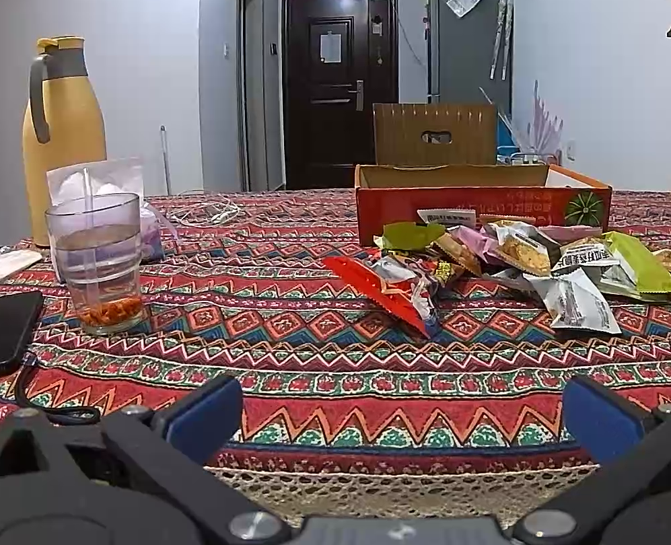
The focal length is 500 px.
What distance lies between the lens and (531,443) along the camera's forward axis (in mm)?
240

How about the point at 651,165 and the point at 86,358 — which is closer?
the point at 86,358

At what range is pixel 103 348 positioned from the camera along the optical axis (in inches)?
14.38

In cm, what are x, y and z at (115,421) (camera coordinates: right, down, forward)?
(-4.4, 2.9, 8.9)

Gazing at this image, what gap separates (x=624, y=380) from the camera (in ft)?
0.925

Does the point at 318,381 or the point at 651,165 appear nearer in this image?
the point at 318,381

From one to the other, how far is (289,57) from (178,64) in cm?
224.0

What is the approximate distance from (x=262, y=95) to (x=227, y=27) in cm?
111.1

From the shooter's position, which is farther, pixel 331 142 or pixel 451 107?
pixel 331 142

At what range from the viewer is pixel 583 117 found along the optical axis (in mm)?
1880

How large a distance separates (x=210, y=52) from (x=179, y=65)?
29.6cm

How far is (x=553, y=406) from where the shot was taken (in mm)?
266

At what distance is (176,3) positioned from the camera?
2.689 m

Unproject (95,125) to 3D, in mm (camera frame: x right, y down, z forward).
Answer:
(-373, -217, 685)

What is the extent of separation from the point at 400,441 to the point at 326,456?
0.130 feet

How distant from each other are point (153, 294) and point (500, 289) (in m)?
0.336

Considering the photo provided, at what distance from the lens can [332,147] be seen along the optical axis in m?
5.062

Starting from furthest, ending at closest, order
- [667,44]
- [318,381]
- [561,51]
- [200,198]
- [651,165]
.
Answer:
1. [561,51]
2. [651,165]
3. [667,44]
4. [200,198]
5. [318,381]

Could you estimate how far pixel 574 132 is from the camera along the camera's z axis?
1991 millimetres

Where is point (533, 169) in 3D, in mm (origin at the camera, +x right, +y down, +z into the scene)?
(327, -172, 780)

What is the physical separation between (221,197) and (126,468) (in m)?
0.921

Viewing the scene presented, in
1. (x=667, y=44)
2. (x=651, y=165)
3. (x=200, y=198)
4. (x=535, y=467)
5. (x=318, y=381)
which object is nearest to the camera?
(x=535, y=467)

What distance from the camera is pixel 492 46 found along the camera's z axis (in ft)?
9.880
